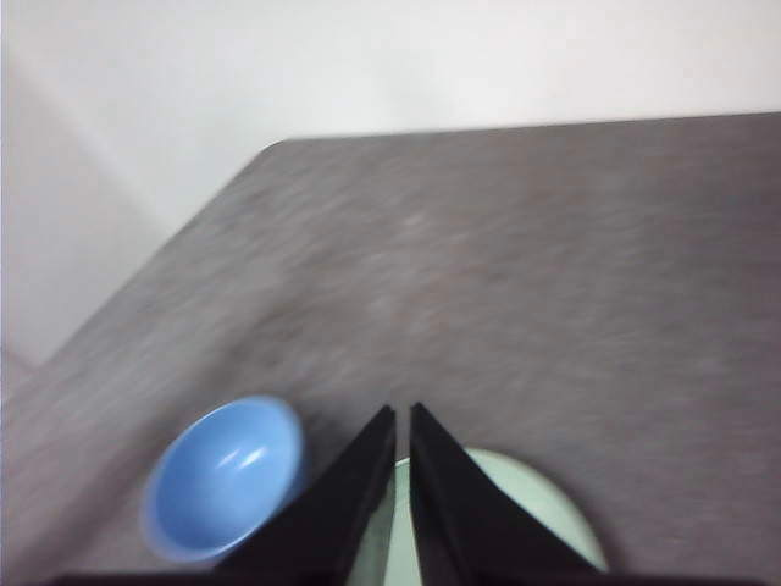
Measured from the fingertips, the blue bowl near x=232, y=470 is 42.7 cm away.
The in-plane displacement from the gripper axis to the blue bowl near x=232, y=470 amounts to 15.2 cm to the left and 26.0 cm down.
